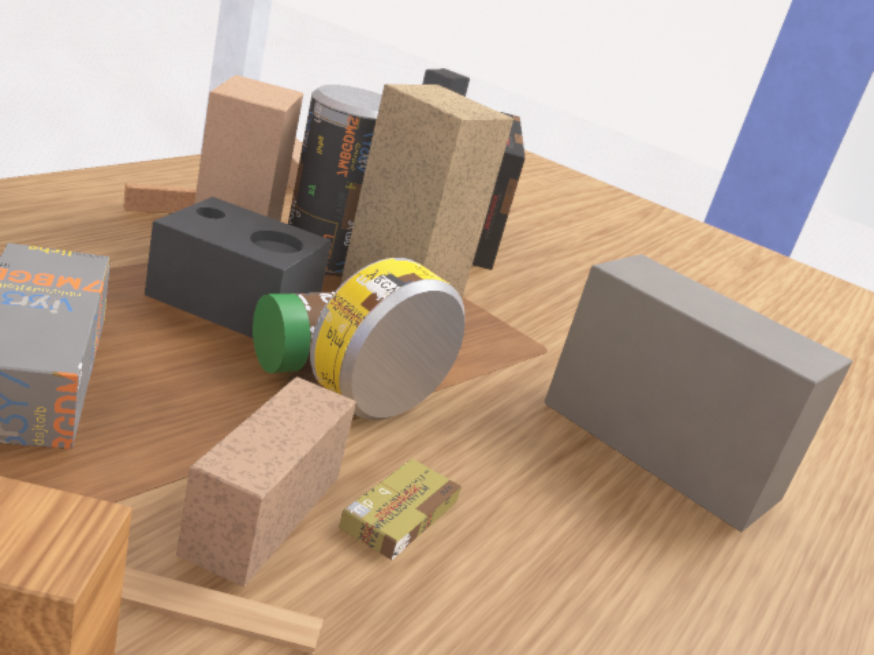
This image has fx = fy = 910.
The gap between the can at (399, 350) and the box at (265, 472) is 3.0 cm.
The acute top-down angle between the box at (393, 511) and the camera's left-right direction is 59°.
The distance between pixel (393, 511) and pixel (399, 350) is 9.3 cm.
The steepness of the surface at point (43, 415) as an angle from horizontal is 90°.
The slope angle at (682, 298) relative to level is 0°.
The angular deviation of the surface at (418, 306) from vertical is 0°.
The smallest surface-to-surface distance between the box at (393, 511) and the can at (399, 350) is 4.0 cm.
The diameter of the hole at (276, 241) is 3.3 cm.
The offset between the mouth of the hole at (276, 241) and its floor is 0.7 cm.
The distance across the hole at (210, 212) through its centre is 1.8 cm.
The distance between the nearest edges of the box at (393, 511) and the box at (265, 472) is 1.6 cm.
